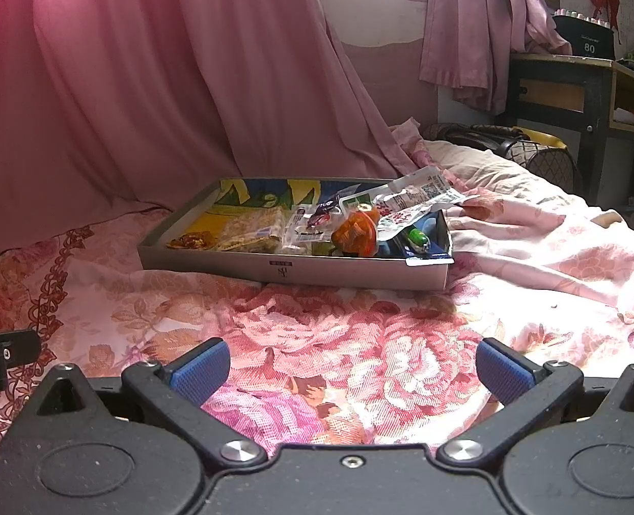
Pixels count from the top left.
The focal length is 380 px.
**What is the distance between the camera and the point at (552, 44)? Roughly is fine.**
Approximately 70 cm.

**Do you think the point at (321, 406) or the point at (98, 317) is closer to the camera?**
The point at (321, 406) is in front.

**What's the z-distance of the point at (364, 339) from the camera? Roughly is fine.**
Roughly 33 cm.

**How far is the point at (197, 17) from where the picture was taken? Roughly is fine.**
Estimated at 57 cm.

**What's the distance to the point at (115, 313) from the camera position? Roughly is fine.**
It's about 37 cm away.

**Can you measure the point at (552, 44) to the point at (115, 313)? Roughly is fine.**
About 104 cm.

